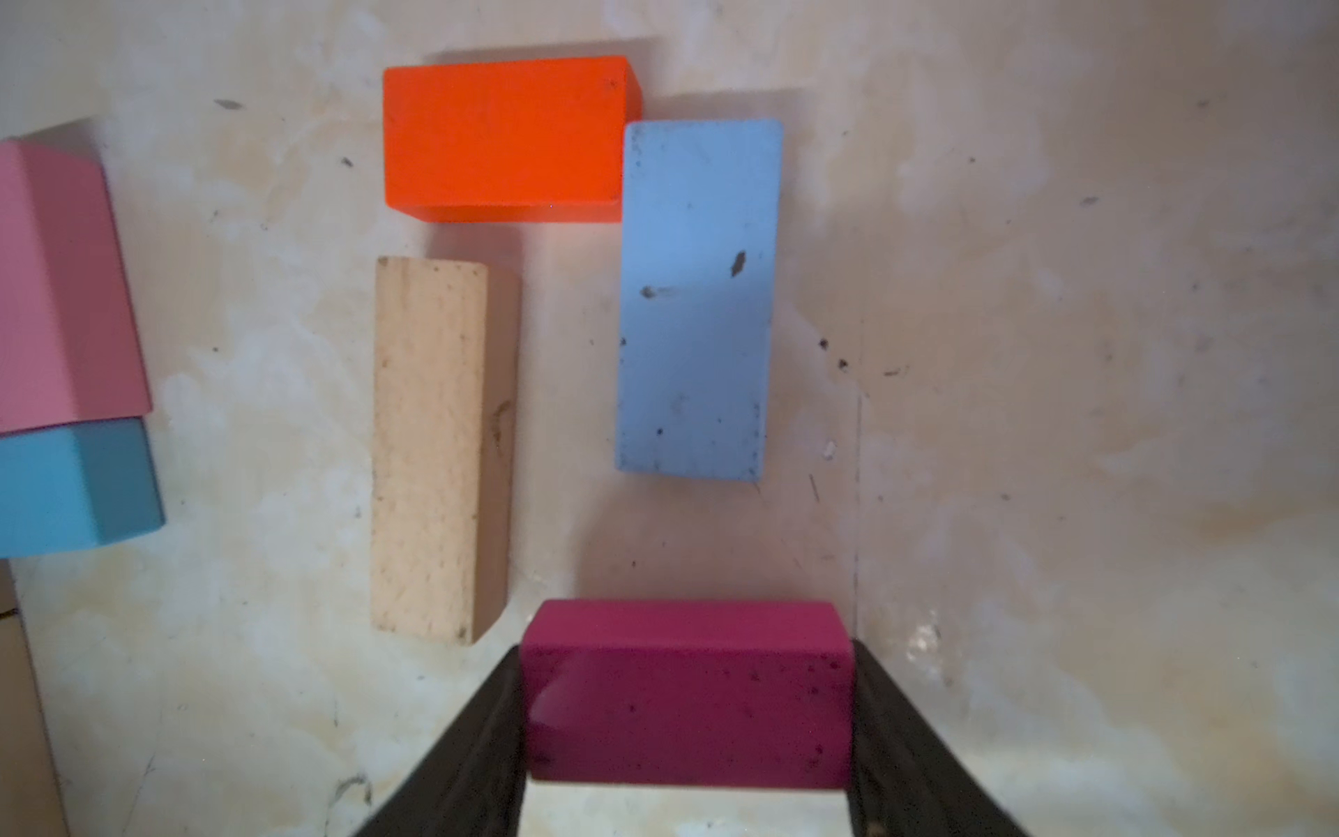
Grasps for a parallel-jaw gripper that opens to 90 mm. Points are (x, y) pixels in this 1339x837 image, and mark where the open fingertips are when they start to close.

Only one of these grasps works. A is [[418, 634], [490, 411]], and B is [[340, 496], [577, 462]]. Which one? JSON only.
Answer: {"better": "B", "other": "finger_hits_object"}

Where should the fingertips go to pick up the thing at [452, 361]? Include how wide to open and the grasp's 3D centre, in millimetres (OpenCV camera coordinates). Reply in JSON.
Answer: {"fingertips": [[365, 436], [554, 458]], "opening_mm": 47, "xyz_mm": [-50, 8, 108]}

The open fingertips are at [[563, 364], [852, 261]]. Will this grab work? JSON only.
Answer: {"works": true}

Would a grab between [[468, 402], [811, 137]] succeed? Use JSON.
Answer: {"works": false, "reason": "blocked"}

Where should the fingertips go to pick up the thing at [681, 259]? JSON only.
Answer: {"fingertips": [[587, 485], [617, 48]]}

